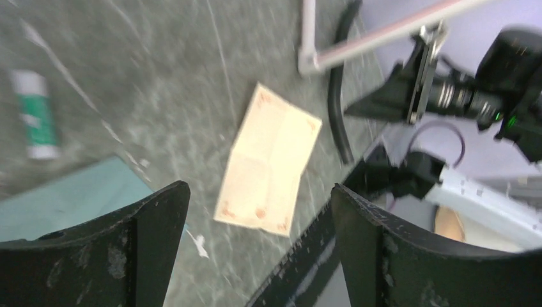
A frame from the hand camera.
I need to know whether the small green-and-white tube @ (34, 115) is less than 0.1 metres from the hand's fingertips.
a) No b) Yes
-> a
